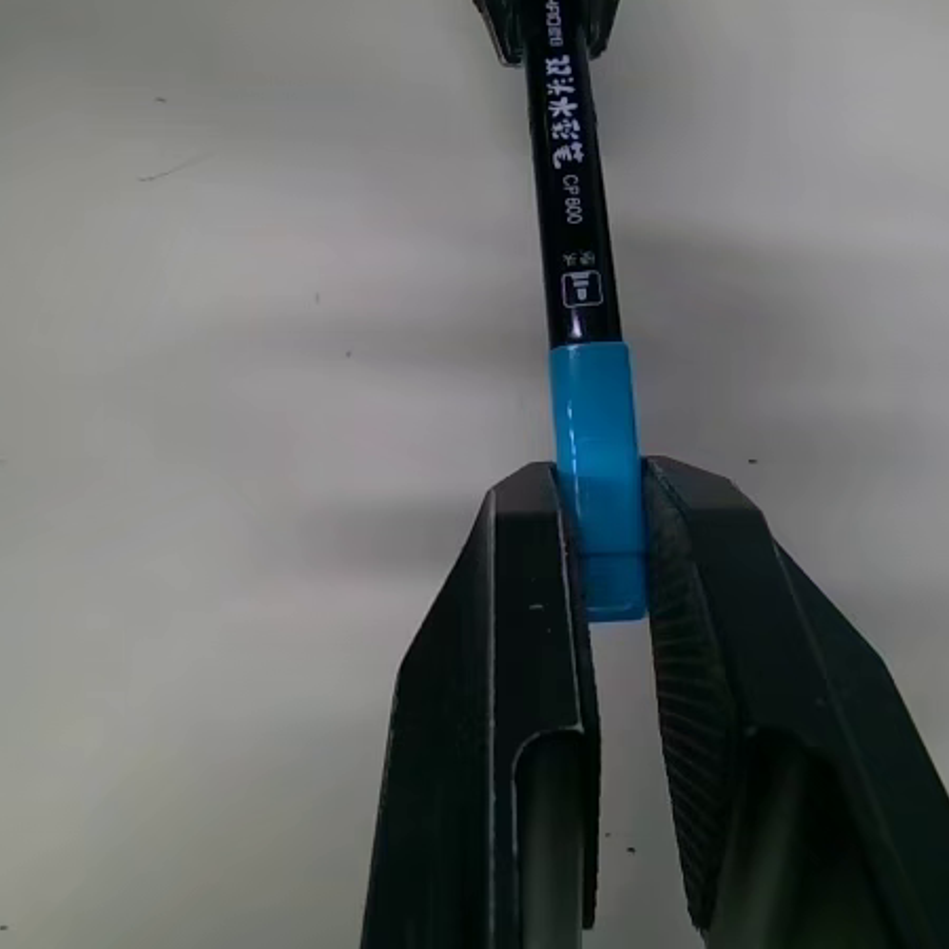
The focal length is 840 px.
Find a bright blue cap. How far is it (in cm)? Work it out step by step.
Position in the image: (589, 433)
Endpoints: (587, 345), (614, 620)
Size in the image = √((614 - 587)² + (620 - 345)²) = 276 px
Real size ≈ 3.3 cm
Distance from the camera = focal length × real size / size in the image = 840 × 3.3 / 276 = 10.0 cm
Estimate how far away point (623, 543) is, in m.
0.094
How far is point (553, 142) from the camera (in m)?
0.113
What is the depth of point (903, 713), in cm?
6.3
